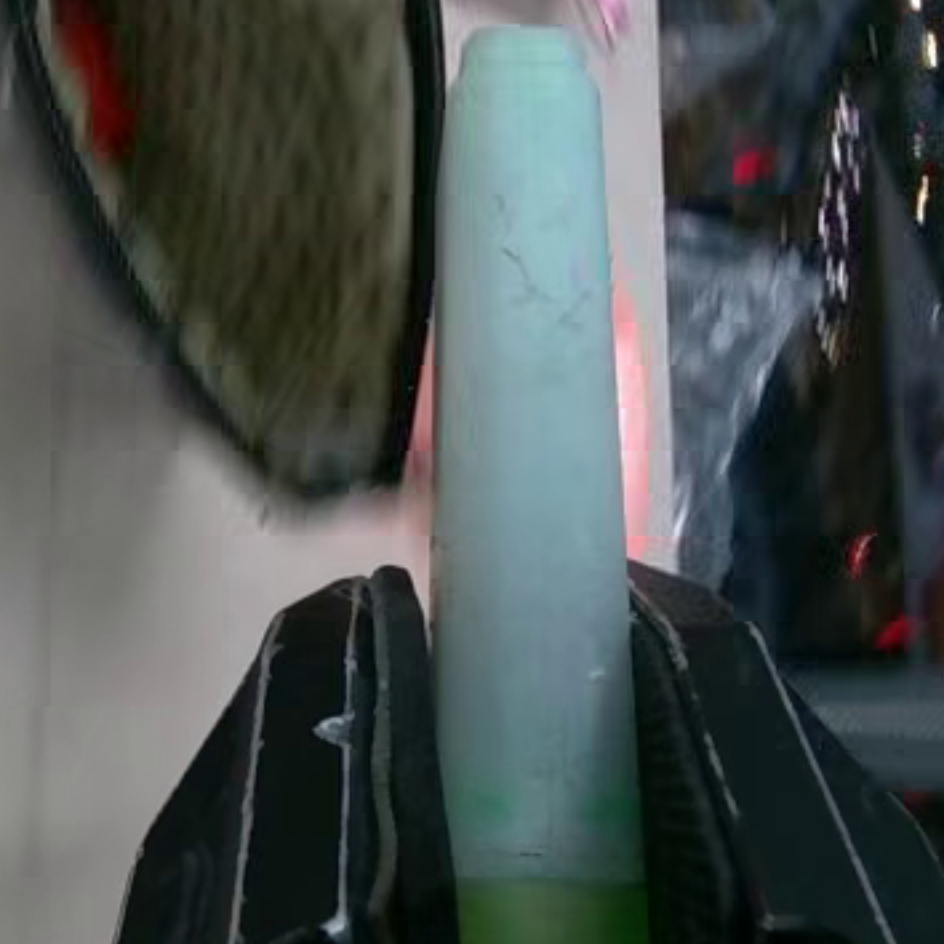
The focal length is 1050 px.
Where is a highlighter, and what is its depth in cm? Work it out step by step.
Location: (526, 414)
Edge pixels: (434, 588), (626, 577)
Span in pixels = √((626 - 434)² + (588 - 577)²) = 192 px
Real span ≈ 1.5 cm
Distance from the camera = focal length · real span / span in pixels = 1050 · 1.5 / 192 = 8.2 cm
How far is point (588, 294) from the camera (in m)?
0.091
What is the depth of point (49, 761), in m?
0.218
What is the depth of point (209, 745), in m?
0.068
